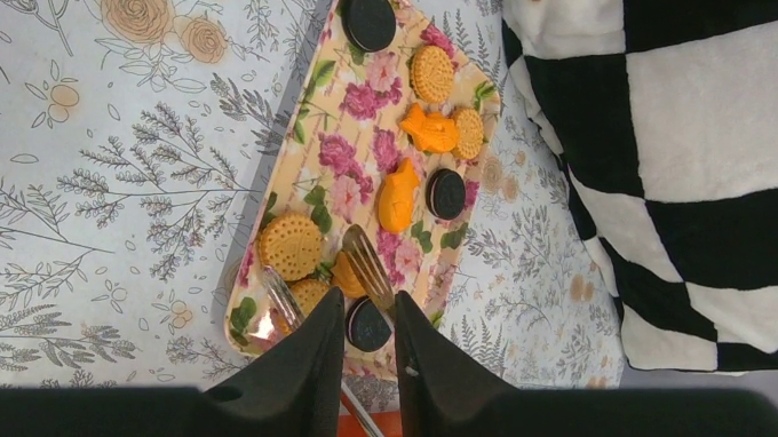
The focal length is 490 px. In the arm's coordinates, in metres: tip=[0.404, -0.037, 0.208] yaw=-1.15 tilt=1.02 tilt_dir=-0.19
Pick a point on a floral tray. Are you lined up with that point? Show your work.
Floral tray: pixel (346, 145)
Where the gripper would land if lowered straight down: (147, 240)
Gap right in the picture ~ 0.147 m
Gap up in the picture ~ 0.064 m
Picture right, in the arm's axes = (cos(yaw), sin(yaw)) = (cos(-1.15), sin(-1.15)) = (0.408, -0.913)
Picture up, in the arm's axes = (-sin(yaw), cos(yaw)) = (0.913, 0.408)
Move = gap right * picture right + gap up * picture up = 0.147 * (0.408, -0.913) + 0.064 * (0.913, 0.408) = (0.118, -0.108) m
New position = tip + move = (0.404, -0.037) + (0.118, -0.108) = (0.522, -0.145) m
Distance to move = sqrt(0.118**2 + (-0.108)**2) = 0.160 m
Lined up (within 0.02 m)? 0.160 >= 0.02, so no
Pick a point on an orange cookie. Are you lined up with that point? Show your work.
Orange cookie: pixel (434, 74)
Where the gripper would land if lowered straight down: (147, 240)
Gap right in the picture ~ 0.234 m
Gap up in the picture ~ 0.128 m
Picture right, in the arm's axes = (cos(yaw), sin(yaw)) = (cos(-1.15), sin(-1.15)) = (0.408, -0.913)
Picture up, in the arm's axes = (-sin(yaw), cos(yaw)) = (0.913, 0.408)
Move = gap right * picture right + gap up * picture up = 0.234 * (0.408, -0.913) + 0.128 * (0.913, 0.408) = (0.212, -0.161) m
New position = tip + move = (0.404, -0.037) + (0.212, -0.161) = (0.616, -0.198) m
Distance to move = sqrt(0.212**2 + (-0.161)**2) = 0.266 m
Lined up (within 0.02 m)? 0.266 >= 0.02, so no
